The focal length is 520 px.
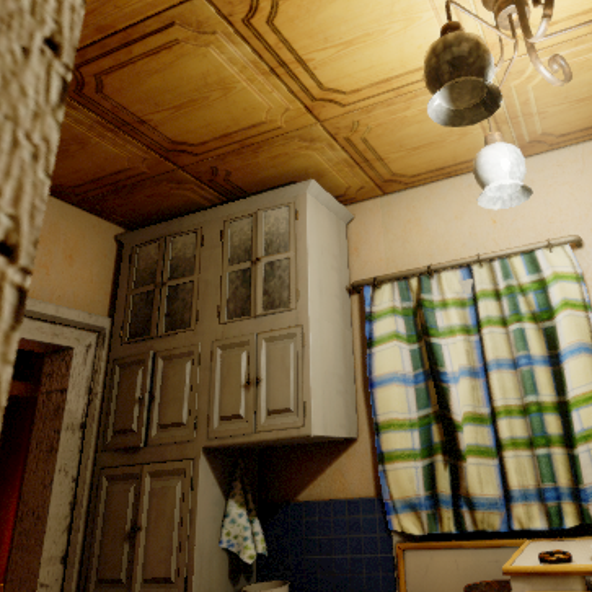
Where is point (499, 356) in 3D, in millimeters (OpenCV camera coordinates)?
(1007, 293, 2476)

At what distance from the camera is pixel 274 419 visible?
8.43 feet

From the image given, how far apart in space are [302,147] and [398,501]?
1.80 metres

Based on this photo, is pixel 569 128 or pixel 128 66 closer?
pixel 128 66

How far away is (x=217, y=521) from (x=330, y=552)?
0.57m

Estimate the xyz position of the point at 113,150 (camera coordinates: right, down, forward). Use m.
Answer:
(-0.88, -0.73, 2.70)

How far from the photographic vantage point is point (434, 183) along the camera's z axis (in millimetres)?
2963

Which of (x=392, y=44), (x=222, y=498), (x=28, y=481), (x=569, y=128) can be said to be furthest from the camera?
(x=28, y=481)

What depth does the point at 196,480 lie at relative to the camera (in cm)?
270

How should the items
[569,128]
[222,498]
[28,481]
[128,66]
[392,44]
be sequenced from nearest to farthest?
[392,44]
[128,66]
[569,128]
[222,498]
[28,481]

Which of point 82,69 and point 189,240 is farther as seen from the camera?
point 189,240

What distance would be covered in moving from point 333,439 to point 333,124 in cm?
159

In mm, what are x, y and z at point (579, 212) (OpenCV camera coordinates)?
(1475, -429, 2478)

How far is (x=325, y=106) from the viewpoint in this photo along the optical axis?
2.32m

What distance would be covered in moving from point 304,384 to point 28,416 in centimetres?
260

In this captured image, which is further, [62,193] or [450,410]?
[62,193]

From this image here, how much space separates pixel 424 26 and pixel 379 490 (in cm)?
218

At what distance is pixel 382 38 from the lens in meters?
1.91

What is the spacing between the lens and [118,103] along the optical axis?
7.69 ft

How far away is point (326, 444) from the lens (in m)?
2.93

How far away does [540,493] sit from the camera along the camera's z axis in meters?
2.26

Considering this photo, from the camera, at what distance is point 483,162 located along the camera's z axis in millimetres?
1798

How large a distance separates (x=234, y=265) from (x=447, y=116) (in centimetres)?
174
